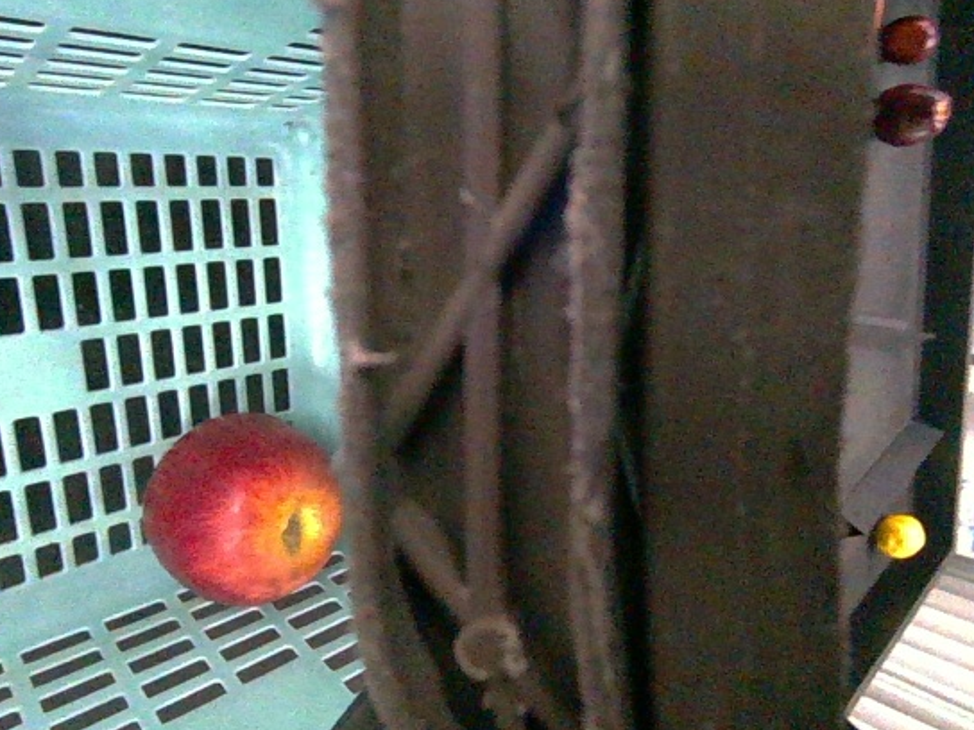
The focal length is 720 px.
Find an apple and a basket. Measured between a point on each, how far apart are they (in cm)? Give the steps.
Apple: pixel (240, 500), depth ≈ 26.7 cm
Basket: pixel (124, 263), depth ≈ 29.0 cm
Offset in the image plane ≈ 10.8 cm
Depth offset = 29.0 - 26.7 = 2.3 cm
Total distance = √(offset in the image plane² + depth offset²) = √(10.8² + 2.3²) = 11.0 cm
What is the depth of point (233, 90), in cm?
25.9
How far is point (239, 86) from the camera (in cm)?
25.7
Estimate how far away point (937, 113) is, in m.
0.838
